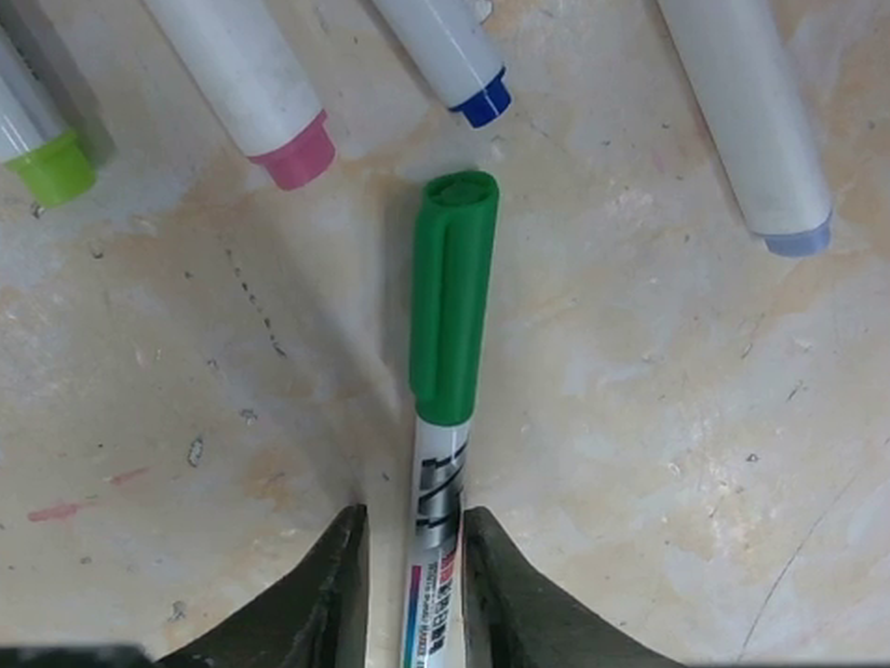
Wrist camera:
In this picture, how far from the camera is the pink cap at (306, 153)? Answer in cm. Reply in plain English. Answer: I'd say 10.1 cm.
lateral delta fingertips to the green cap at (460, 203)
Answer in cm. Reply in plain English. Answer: Approximately 0.6 cm right.
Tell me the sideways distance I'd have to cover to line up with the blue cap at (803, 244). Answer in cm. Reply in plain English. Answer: About 6.4 cm right.
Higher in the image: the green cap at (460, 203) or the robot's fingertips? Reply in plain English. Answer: In the image, the green cap at (460, 203) appears higher than the robot's fingertips.
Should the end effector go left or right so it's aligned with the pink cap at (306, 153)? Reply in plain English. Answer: Left!
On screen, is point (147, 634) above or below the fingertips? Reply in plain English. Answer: In the frame, point (147, 634) is below the fingertips.
